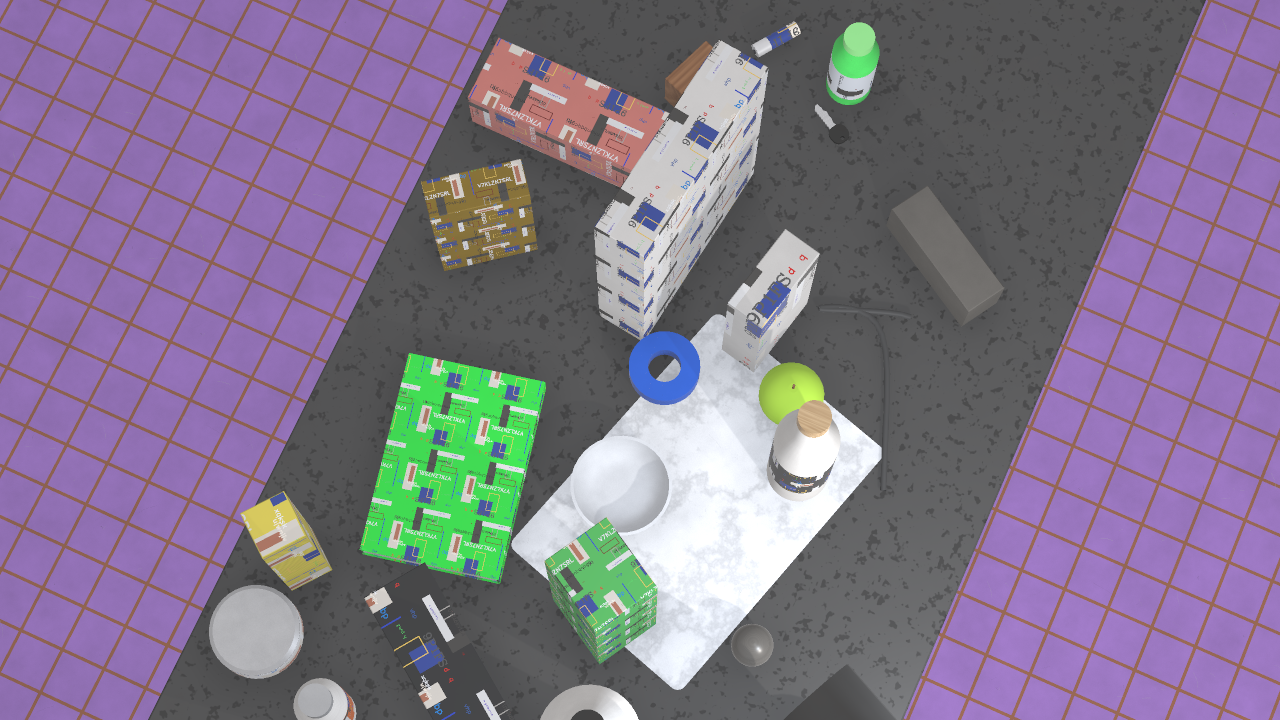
What depth would a depth sensor at the camera report for the box at (562, 113)? A rough figure will do.
=> 2.3 m
Checking: how far is the point at (612, 218) from my camera right now? A rough figure will do.
=> 2.0 m
At what distance from the camera does the bottle at (323, 701) appear? A rough figure will do.
=> 2.1 m
Report the point-to-point distance between the bottle at (323, 701) and the box at (562, 113). A rough figure will do.
=> 0.6 m
Range to the point at (168, 415)? A rough figure will do.
=> 3.1 m
Camera distance of the point at (403, 186)? A rough figure will do.
=> 3.2 m
How much distance separates the camera from the point at (295, 197)? A rough figure will do.
=> 3.2 m
From the viewpoint of this shot, is the point at (628, 403) under 3.8 m away?
=> yes
